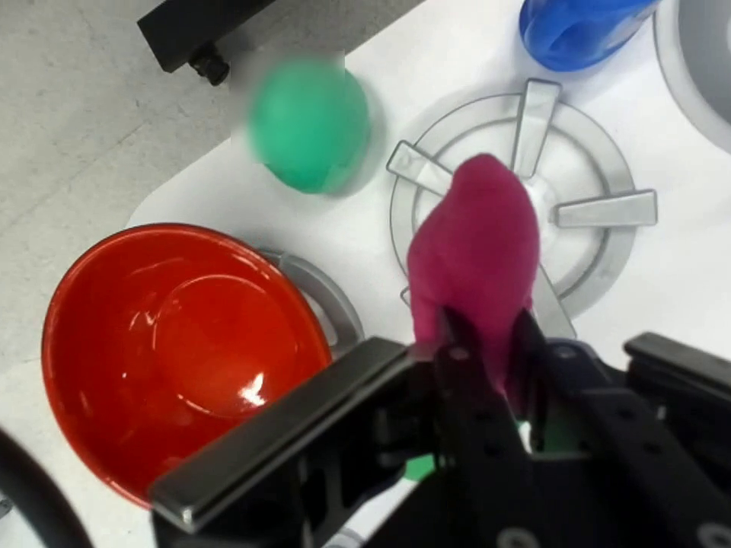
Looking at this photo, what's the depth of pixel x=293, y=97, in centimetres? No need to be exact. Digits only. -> 28
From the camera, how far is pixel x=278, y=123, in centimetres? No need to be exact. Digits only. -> 28
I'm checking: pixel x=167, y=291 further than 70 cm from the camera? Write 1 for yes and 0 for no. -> 0
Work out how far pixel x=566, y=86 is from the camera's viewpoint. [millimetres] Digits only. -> 292
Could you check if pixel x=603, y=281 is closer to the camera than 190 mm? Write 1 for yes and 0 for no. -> 0
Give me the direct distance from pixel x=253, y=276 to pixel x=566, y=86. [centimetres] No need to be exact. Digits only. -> 20
